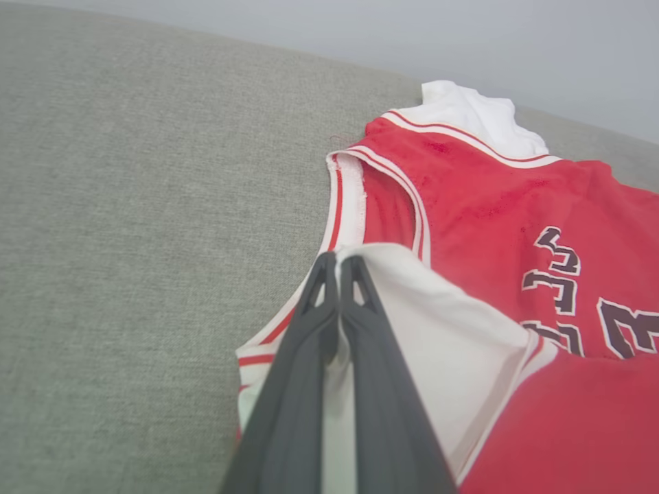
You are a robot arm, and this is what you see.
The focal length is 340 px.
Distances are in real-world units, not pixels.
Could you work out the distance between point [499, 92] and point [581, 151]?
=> 25.6 cm
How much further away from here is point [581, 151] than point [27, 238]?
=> 14.6 cm
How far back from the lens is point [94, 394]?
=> 14.5 cm
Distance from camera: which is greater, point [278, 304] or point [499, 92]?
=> point [499, 92]
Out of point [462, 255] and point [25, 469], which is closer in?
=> point [25, 469]
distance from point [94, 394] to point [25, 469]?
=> 3.2 cm
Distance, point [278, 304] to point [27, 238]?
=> 12.9 cm
